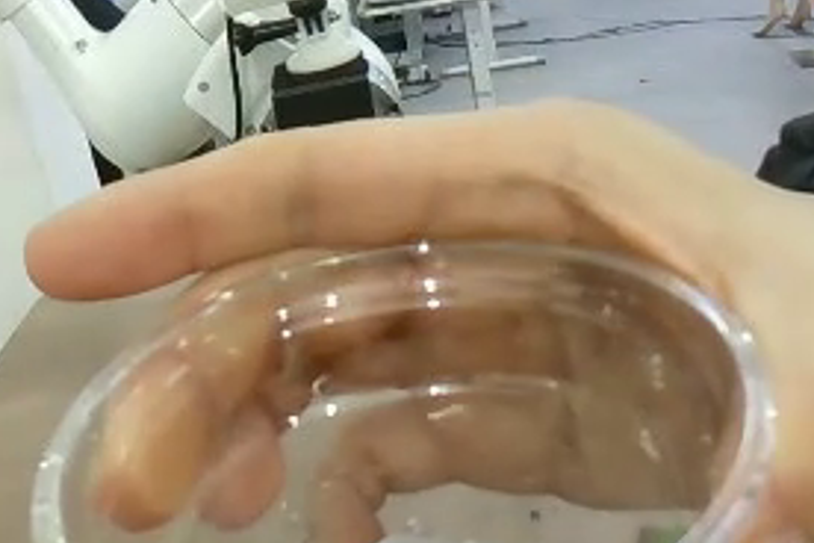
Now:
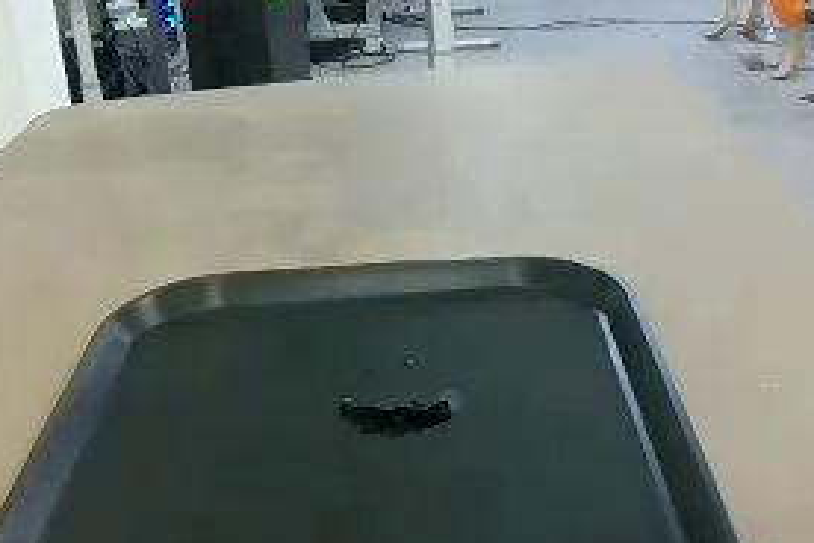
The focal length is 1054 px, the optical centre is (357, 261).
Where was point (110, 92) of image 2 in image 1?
hidden
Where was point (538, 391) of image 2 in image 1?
out of view
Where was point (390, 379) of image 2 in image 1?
out of view
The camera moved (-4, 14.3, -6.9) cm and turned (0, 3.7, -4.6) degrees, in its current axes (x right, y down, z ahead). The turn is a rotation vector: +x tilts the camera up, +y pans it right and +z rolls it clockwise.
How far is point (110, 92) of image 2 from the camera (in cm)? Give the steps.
In image 1: hidden, so can't triangulate
Depth by eye ≈ 296.9 cm
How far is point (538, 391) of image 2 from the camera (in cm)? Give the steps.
In image 1: out of view, so can't triangulate
Depth by eye ≈ 45.4 cm
